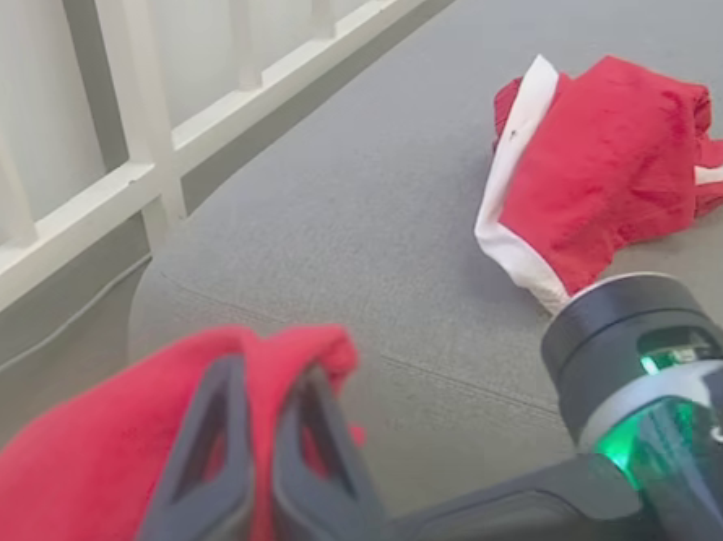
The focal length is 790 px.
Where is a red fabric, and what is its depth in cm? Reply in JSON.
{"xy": [605, 192], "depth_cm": 51.4}
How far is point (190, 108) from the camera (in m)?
1.25
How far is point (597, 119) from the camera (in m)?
0.54
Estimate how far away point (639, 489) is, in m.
0.17
